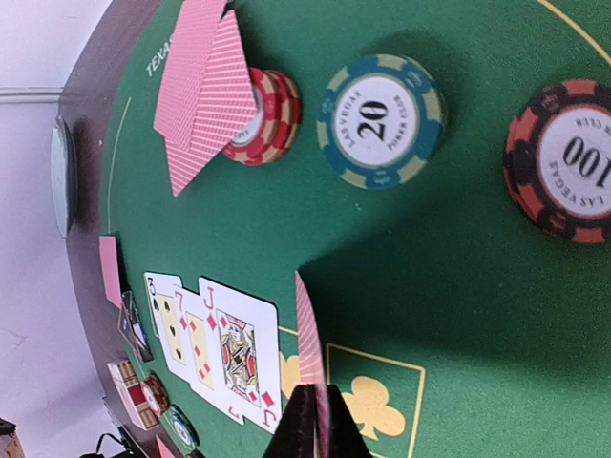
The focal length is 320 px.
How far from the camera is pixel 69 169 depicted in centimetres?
35.2

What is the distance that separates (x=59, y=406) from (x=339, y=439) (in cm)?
84.3

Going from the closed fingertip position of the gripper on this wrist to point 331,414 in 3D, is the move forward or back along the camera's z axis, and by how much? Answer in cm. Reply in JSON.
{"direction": "back", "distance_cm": 1.9}

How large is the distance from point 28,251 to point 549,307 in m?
0.78

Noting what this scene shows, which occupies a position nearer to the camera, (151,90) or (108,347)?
(151,90)

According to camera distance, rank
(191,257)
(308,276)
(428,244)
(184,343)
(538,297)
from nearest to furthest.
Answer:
(538,297), (428,244), (308,276), (191,257), (184,343)

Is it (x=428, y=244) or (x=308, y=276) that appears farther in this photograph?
(x=308, y=276)

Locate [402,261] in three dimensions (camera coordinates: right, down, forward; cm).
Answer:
(3.0, 1.2, 10.3)

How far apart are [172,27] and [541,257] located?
233mm

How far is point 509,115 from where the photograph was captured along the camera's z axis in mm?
75

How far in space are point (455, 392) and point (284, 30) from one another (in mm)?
155

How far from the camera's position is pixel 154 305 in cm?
23.5

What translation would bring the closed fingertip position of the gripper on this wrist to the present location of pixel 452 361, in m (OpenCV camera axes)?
(0.046, -0.010, 0.003)

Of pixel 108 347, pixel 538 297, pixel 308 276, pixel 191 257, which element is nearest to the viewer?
pixel 538 297

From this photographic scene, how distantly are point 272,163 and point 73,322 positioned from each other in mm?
709

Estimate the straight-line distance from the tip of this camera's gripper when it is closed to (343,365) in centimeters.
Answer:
3.4

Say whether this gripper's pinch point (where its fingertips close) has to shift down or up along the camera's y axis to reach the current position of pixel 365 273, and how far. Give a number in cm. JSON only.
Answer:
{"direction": "up", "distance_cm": 3.8}

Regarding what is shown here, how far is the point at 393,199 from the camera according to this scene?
0.10 m

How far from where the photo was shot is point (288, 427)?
67mm

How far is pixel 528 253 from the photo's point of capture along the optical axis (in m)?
0.08

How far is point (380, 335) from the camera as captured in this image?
0.11 metres

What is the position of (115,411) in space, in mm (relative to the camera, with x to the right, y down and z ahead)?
(-427, 405, 539)

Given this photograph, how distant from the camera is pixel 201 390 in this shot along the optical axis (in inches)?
8.21

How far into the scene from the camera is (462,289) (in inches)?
3.58

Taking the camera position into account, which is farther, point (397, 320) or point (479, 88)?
point (397, 320)

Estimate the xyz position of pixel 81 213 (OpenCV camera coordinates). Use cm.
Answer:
(-33.0, -1.9, 38.7)

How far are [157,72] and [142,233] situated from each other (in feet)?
0.40
